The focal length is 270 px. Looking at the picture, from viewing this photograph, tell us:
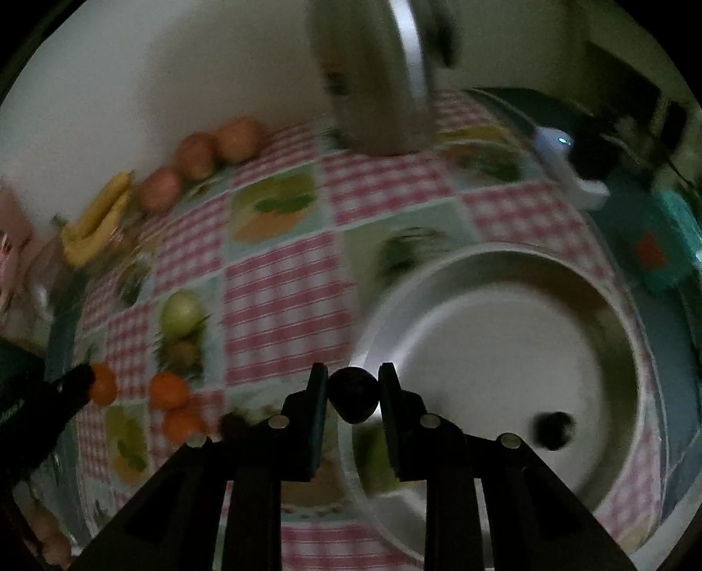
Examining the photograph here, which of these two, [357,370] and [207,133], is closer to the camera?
[357,370]

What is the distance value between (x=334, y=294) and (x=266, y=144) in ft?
0.936

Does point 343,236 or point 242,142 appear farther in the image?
point 242,142

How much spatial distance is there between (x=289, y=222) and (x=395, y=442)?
0.237 meters

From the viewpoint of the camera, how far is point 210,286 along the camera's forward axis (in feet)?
0.834

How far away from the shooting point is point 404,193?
0.804 ft

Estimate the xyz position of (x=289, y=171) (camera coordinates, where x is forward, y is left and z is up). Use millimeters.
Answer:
(297, 74, 159)

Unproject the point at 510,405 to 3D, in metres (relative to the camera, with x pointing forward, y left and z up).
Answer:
(0.156, -0.114, -0.074)

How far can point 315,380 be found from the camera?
10.2 centimetres

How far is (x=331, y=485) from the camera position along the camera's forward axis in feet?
0.529

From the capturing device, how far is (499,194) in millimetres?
223

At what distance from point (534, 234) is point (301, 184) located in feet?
0.816

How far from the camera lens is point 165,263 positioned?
0.949ft

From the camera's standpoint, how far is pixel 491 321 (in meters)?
0.181

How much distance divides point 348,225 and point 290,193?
9.0 cm

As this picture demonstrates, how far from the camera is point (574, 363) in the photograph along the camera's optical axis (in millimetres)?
150

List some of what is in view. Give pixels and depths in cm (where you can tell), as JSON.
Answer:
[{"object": "green fruit", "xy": [373, 453], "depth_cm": 14.5}, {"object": "small dark fruit", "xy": [353, 394], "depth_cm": 11.8}, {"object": "green apple", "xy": [181, 313], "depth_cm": 21.4}, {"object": "kettle", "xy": [373, 75], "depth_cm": 18.9}, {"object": "round metal tray", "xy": [623, 316]}, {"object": "small brown fruit", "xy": [184, 352], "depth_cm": 21.0}]
